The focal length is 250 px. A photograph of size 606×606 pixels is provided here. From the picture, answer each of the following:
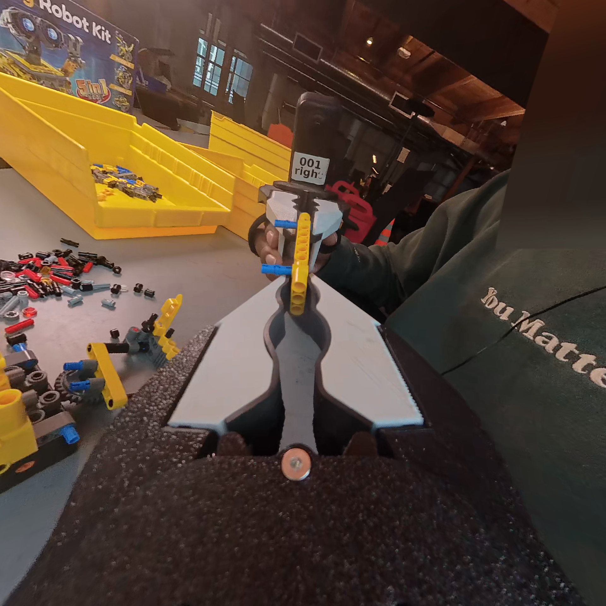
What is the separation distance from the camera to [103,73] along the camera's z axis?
0.491m

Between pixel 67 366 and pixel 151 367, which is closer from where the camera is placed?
pixel 67 366

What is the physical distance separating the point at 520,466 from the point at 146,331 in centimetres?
28.1

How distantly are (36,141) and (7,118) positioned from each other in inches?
2.78

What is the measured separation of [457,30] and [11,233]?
459.4cm

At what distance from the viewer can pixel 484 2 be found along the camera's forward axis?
2.784 metres

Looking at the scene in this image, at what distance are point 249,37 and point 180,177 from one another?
222.26 inches

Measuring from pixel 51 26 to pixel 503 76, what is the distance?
4.581m

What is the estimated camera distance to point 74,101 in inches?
16.30

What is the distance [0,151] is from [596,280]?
69.1 cm

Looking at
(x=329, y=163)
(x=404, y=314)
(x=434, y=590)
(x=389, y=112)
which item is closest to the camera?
(x=434, y=590)

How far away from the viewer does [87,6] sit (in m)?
2.138

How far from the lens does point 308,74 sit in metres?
4.729

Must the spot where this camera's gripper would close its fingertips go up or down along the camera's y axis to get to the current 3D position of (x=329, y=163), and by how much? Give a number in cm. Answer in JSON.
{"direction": "up", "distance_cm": 13.9}

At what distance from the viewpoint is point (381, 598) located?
3.7cm

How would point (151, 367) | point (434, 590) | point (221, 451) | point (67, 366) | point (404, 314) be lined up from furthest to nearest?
point (404, 314) > point (151, 367) > point (67, 366) > point (221, 451) > point (434, 590)

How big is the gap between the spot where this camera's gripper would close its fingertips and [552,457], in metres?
0.189

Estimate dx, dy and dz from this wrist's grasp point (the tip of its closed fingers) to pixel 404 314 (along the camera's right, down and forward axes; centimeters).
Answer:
(12.8, 2.9, 17.0)

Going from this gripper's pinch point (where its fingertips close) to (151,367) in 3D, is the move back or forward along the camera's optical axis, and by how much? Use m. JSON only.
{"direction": "forward", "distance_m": 0.052}

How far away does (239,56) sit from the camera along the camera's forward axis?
429.9 cm

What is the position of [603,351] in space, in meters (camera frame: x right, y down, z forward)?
(0.189, 0.030, 0.160)

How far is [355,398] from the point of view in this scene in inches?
2.76

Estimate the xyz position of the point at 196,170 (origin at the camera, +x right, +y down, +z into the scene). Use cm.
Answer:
(-18.9, -23.6, 45.1)

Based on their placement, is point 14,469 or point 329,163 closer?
point 14,469

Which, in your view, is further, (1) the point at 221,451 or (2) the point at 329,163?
(2) the point at 329,163

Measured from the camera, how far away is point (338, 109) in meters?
0.243

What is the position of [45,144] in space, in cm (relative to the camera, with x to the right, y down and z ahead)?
(-28.4, -17.6, 28.1)
